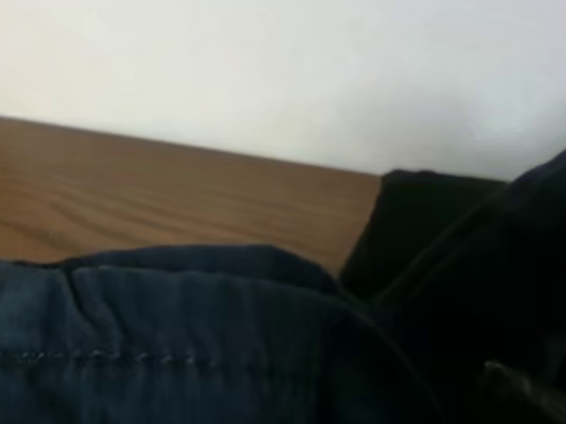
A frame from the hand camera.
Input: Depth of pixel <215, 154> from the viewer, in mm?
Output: 271mm
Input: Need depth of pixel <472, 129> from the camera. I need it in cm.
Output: 20.6cm
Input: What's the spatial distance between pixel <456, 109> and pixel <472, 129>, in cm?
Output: 1.0cm
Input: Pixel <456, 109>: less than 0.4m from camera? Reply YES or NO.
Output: YES
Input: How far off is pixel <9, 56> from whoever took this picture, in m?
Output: 0.281m
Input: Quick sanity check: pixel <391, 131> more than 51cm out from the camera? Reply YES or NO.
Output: NO
